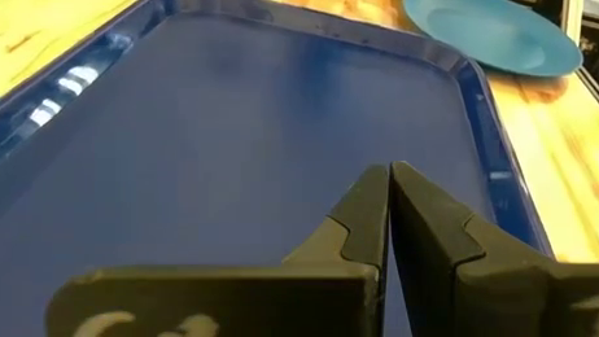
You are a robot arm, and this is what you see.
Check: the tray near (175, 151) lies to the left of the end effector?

yes

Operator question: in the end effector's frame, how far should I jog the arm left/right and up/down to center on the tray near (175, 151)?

12.7 cm left, 6.9 cm down

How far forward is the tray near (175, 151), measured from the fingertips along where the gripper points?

16.1 cm

